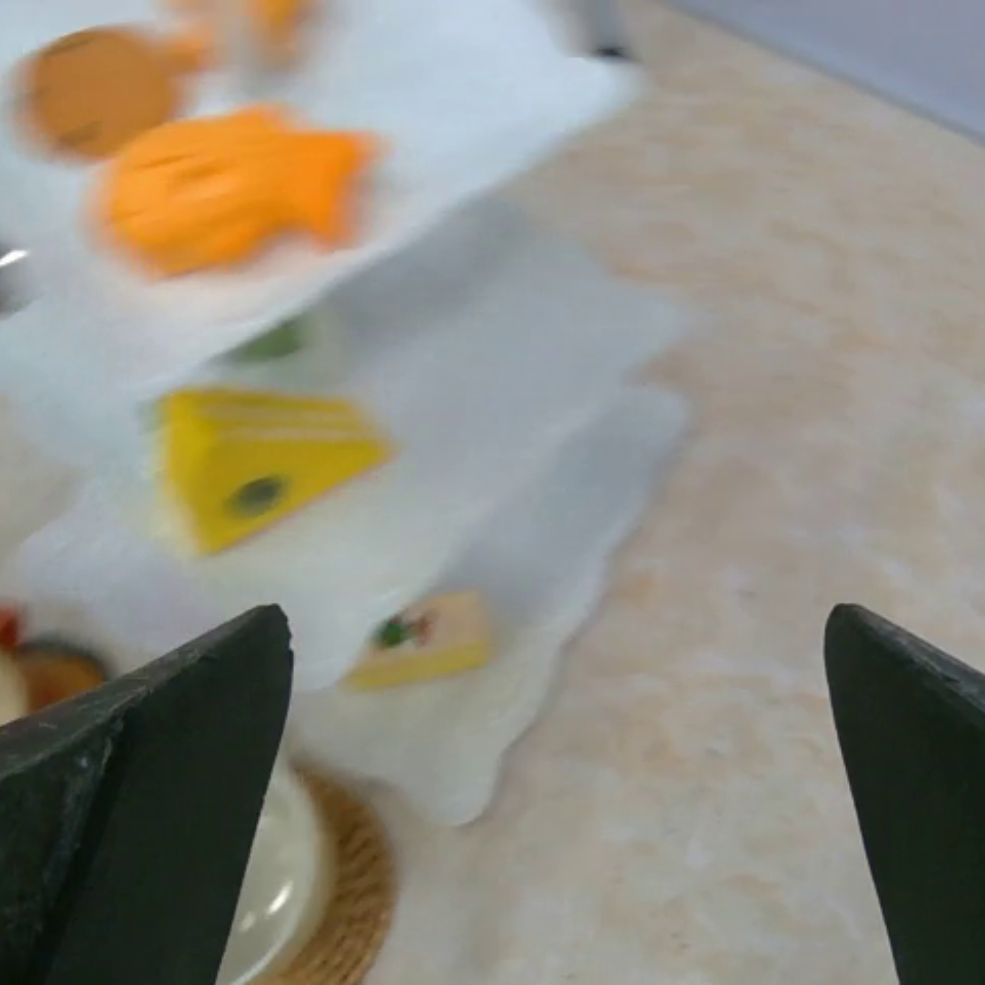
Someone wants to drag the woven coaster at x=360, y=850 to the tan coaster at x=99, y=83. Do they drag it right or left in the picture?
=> left
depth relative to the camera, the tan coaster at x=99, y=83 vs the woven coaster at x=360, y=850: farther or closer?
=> closer
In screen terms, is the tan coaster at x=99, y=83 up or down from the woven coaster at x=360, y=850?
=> up
